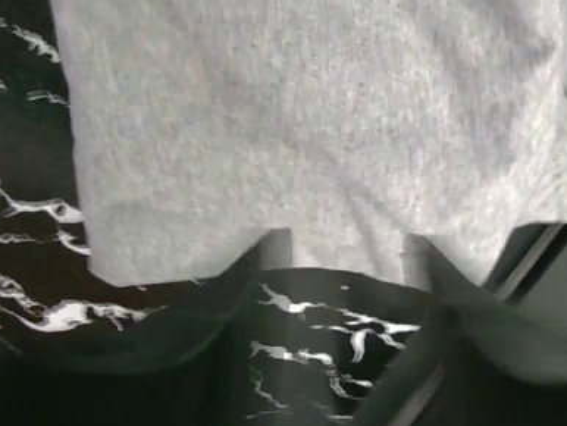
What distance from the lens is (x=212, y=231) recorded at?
0.265 metres

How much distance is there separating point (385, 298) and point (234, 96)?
152 mm

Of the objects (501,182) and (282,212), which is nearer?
(501,182)

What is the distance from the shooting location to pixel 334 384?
347 millimetres

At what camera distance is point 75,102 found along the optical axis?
234mm

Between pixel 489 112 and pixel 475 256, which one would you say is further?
pixel 475 256

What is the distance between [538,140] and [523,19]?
0.051m

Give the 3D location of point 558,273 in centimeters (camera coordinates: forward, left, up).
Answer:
(30.9, -15.5, -3.5)

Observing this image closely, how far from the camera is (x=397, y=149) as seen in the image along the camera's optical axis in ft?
0.739

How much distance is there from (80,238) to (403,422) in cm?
22.6

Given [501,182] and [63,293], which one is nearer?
[501,182]

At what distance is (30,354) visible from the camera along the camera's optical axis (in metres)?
0.333

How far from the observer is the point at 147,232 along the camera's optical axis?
0.876 feet

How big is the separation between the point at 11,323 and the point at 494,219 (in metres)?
0.253

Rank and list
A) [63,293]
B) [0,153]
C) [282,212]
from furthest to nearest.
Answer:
[63,293] → [0,153] → [282,212]

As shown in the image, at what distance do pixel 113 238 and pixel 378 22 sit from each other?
0.496 ft

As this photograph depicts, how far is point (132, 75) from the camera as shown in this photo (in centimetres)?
22.3

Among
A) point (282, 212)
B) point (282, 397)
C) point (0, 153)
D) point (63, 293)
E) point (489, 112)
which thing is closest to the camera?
point (489, 112)

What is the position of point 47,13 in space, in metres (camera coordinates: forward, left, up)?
(0.247, 0.098, 0.084)

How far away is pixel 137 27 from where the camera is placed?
0.700ft

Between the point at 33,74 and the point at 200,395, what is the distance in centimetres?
22.9

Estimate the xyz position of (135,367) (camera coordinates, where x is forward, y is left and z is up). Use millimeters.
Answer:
(65, 15, -16)

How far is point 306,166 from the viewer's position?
0.783ft
